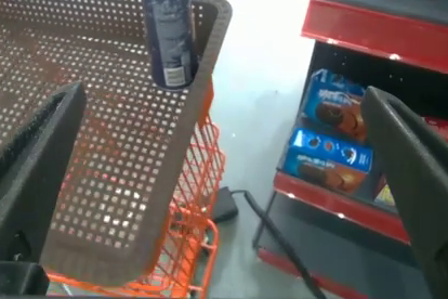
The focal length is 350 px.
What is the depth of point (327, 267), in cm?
95.2
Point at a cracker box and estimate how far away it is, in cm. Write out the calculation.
Pixel: (330, 161)
Edges: (288, 150), (366, 173)
Span in pixels = √((366 − 288)² + (173 − 150)²) = 81 px
Real span ≈ 12.9 cm
Distance from the camera = focal length × real span / span in pixels = 350 × 12.9 / 81 = 55.7 cm
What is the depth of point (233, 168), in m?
1.285
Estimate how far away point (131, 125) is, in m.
0.444
